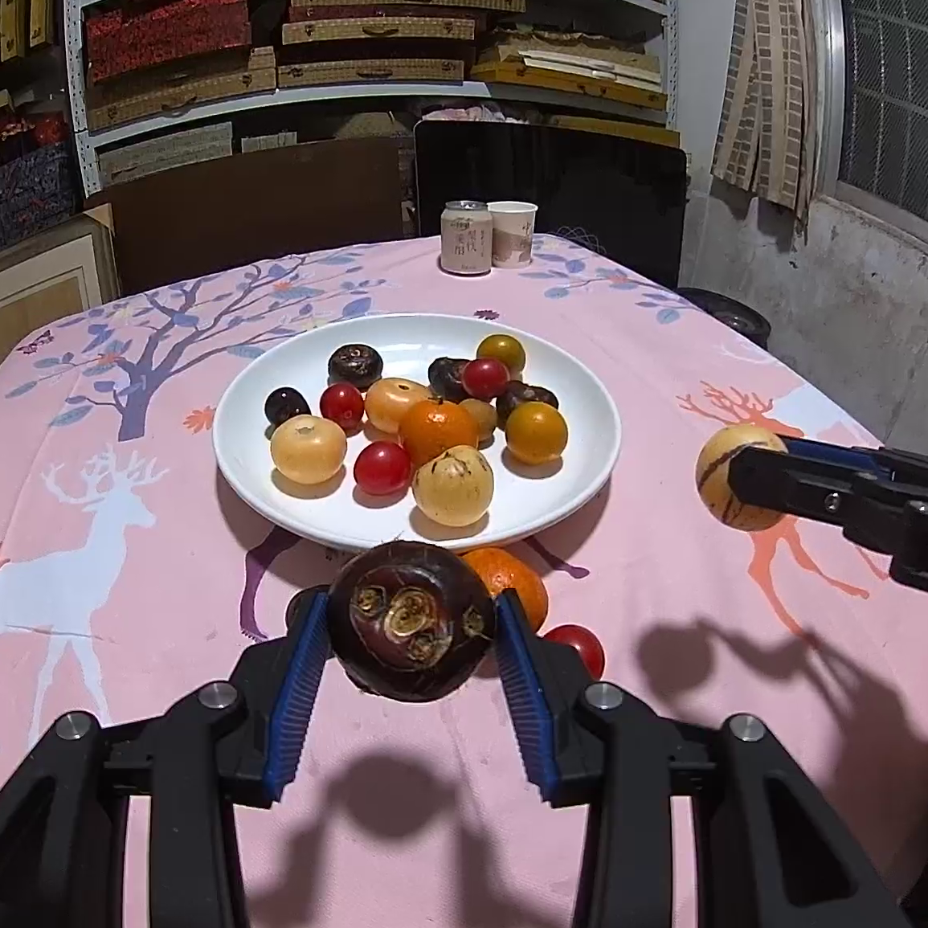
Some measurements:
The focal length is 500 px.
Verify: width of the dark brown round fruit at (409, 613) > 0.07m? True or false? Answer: False.
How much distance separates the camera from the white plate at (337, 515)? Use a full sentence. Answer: In camera coordinates, the white plate at (337, 515) has a depth of 0.268m.
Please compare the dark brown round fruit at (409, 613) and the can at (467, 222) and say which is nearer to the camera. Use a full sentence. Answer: The dark brown round fruit at (409, 613) and the can at (467, 222) differ in depth, and the closer of them is the dark brown round fruit.
